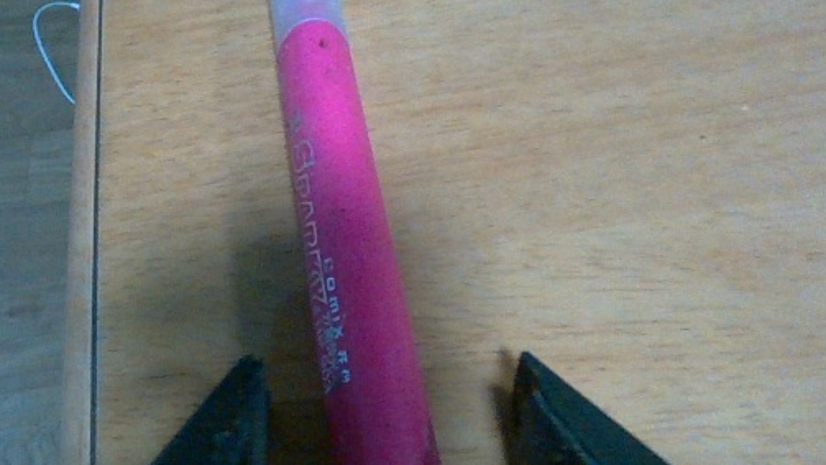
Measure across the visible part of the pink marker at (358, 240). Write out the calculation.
Physical size ≈ 1.5 cm
Edges: (302, 250), (391, 235)
Size in the image = √((391 − 302)² + (250 − 235)²) = 90 px
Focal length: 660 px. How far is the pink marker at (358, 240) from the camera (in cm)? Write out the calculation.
Depth = focal length × physical size ÷ size in the image = 660 × 1.5 ÷ 90 = 11.0 cm
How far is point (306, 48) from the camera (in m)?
0.132
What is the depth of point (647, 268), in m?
0.117
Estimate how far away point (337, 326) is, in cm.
10.2
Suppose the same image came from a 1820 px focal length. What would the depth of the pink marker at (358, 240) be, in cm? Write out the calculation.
Depth = focal length × physical size ÷ size in the image = 1820 × 1.5 ÷ 90 = 30.3 cm
